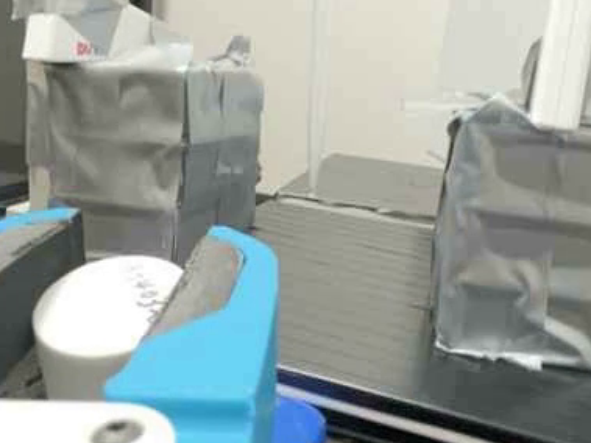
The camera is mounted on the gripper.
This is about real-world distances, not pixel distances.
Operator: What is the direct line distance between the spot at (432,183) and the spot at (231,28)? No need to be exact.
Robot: 66 centimeters
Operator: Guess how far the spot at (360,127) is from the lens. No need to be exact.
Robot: 120 centimeters
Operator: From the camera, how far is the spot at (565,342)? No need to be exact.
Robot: 32 centimeters
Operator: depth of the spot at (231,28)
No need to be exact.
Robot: 124 centimeters
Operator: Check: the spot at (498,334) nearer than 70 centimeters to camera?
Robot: yes
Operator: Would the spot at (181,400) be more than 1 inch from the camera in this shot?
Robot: yes
